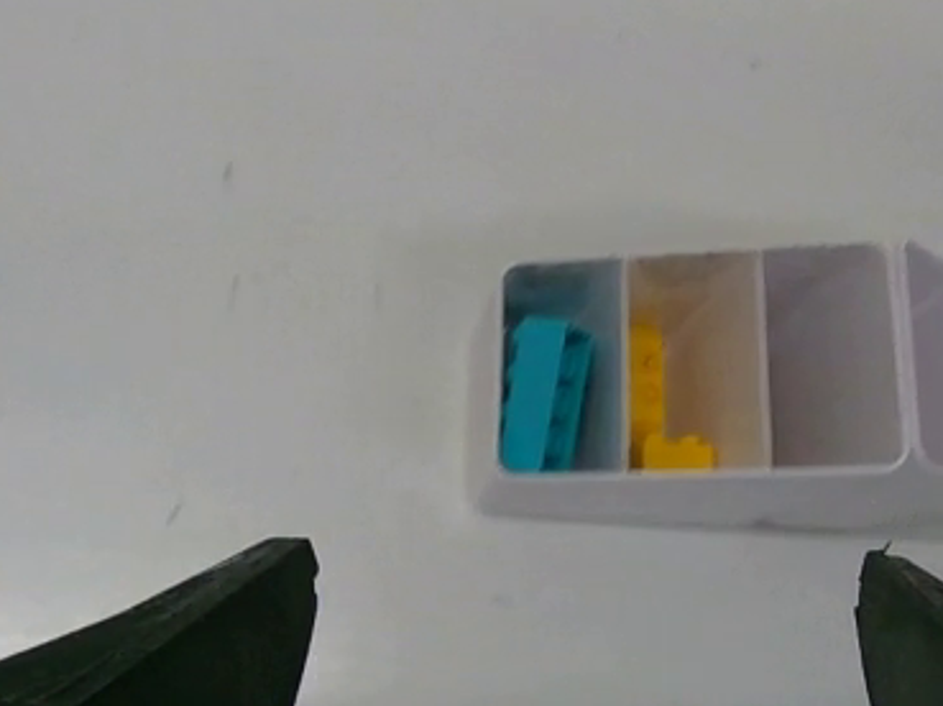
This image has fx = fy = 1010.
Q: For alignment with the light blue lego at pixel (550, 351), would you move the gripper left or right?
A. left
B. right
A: A
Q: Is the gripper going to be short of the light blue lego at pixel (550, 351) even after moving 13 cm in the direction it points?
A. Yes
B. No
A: A
